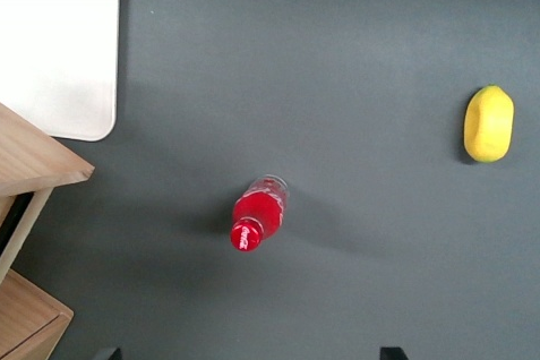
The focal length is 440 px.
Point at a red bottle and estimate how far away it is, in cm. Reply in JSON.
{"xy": [259, 208], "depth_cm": 43.6}
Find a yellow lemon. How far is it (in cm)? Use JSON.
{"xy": [490, 109], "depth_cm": 48.1}
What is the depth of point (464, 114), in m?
0.531
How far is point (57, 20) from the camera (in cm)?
55.0
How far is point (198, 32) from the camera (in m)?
0.538
